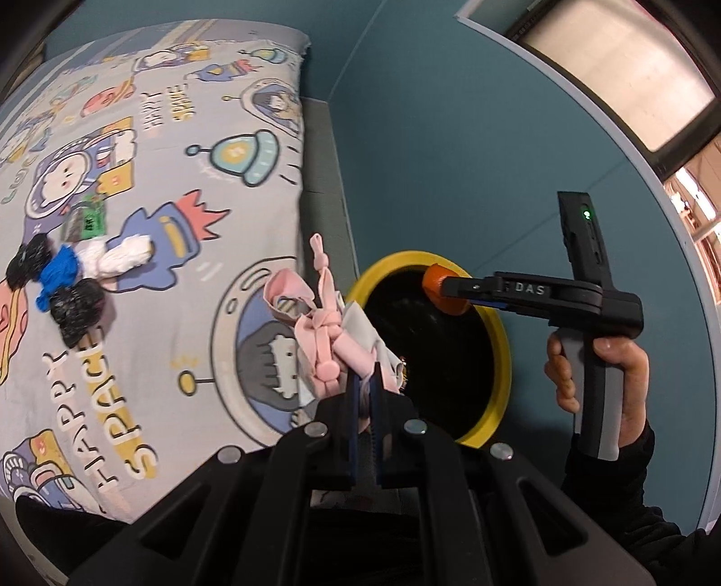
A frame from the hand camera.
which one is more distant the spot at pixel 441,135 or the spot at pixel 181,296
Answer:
the spot at pixel 441,135
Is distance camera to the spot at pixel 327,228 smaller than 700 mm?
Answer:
no
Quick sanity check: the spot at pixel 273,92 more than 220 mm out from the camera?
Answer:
yes
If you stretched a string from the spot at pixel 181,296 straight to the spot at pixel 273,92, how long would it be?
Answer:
around 555 mm
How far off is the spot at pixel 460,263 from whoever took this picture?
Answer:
around 562 mm
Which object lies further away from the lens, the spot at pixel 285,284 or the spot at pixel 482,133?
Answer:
the spot at pixel 482,133
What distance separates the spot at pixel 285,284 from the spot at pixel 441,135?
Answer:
around 647 mm
